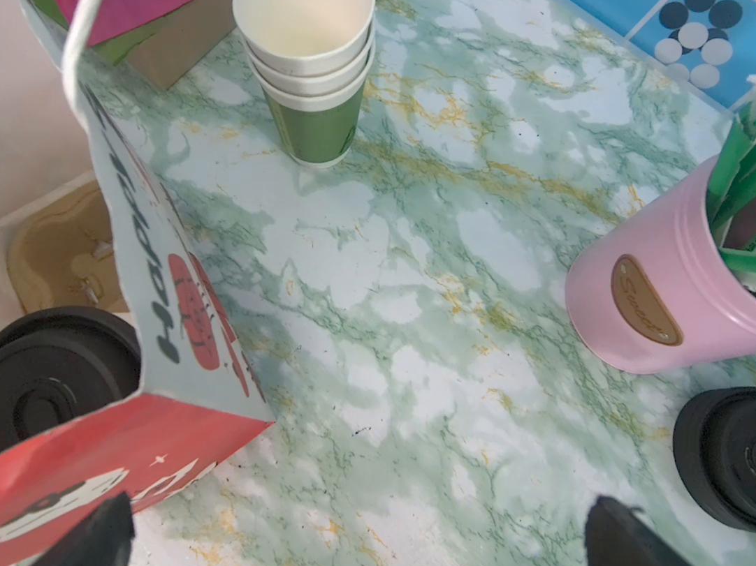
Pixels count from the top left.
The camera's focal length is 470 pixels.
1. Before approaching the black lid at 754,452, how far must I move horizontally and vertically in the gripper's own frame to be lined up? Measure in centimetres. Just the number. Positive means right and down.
(26.9, 15.8)
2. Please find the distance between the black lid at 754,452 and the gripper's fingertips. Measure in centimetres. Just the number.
35.3
